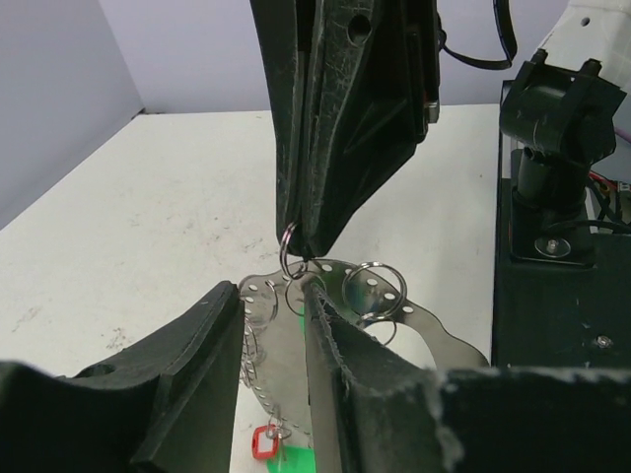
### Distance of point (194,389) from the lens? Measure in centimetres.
approx. 7.9 cm

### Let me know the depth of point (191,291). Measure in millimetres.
approx. 467 mm

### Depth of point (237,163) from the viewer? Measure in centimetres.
approx. 66.7 cm

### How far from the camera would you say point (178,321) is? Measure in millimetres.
approx. 102 mm

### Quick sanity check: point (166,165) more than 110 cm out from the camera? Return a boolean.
false

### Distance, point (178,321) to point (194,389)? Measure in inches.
approx. 1.0 in

